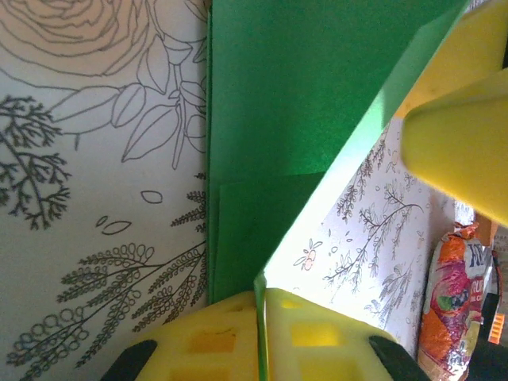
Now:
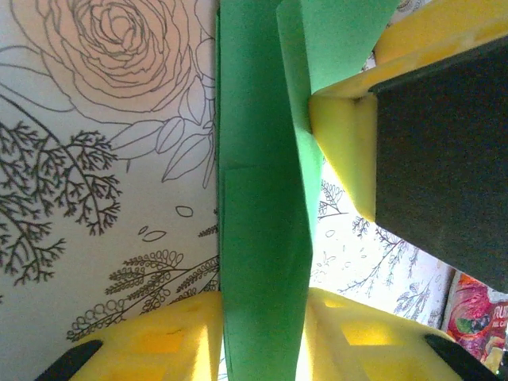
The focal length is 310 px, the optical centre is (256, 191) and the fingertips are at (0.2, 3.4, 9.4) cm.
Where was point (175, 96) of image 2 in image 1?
[131, 58]
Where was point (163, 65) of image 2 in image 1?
[113, 18]
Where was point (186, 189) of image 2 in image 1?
[153, 170]
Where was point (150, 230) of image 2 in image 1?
[111, 221]
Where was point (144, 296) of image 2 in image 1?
[108, 300]
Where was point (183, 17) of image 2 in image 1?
out of view
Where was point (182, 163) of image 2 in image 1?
[145, 139]
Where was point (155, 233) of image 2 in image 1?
[118, 224]
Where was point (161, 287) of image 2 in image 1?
[129, 288]
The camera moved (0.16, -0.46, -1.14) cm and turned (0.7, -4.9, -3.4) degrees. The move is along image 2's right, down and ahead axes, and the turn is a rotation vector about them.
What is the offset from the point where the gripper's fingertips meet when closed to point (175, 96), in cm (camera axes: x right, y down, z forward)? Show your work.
Same point in image 1: (131, 58)
Lens distortion: small
Without the rotation = (131, 58) rotated by (-0.7, 4.9, 3.4) degrees = (169, 60)
Shift in y = 60 - 96 = -36 px
Pixels from centre = 60 - 191 = -131 px
Depth = (focal length · move down - pixels from centre · move ahead) / shift = (310 · (-0.46) - (-131) · (-1.14)) / (-36) = (-142.6 - 149.34) / (-36) = -291.94 / (-36) = 8.1 cm
Right of the camera = (x - centre x) · depth / focal length = (175 - 256) · 8.1 / 310 = -2.1 cm
Down from the camera = (y - centre y) · depth / focal length = (96 - 191) · 8.1 / 310 = -2.5 cm
Offset = (right, down, depth) - fingertips = (-2.1, -2.5, 8.1) - (0.2, 3.4, 9.4) = (-2.3, -5.9, -1.3) cm
If I closed now, would that point be between the fingertips? no
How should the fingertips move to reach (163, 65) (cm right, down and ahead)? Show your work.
Same point in image 1: (113, 18)
Lens distortion: small
Without the rotation = (113, 18) rotated by (-0.7, 4.9, 3.4) degrees = (155, 21)
Shift in y = 21 - 65 = -44 px
Pixels from centre = 21 - 191 = -170 px
Depth = (focal length · move down - pixels from centre · move ahead) / shift = (310 · (-0.46) - (-170) · (-1.14)) / (-44) = (-142.6 - 193.8) / (-44) = -336.4 / (-44) = 7.6 cm
Right of the camera = (x - centre x) · depth / focal length = (163 - 256) · 7.6 / 310 = -2.3 cm
Down from the camera = (y - centre y) · depth / focal length = (65 - 191) · 7.6 / 310 = -3.1 cm
Offset = (right, down, depth) - fingertips = (-2.3, -3.1, 7.6) - (0.2, 3.4, 9.4) = (-2.5, -6.5, -1.8) cm
If I closed now, would that point be between the fingertips? no
